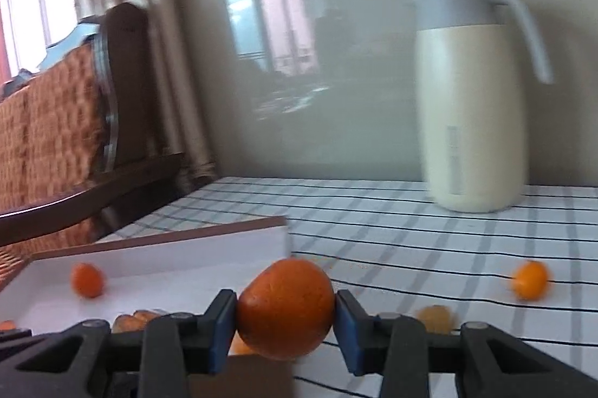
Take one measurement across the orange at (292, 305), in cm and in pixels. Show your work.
True size: about 3.5 cm
Edges: (250, 348), (324, 274)
Size in pixels = sqrt((324 - 250)^2 + (348 - 274)^2) = 105 px
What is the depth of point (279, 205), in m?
0.598
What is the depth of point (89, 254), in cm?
43.5
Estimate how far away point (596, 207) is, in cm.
37.7
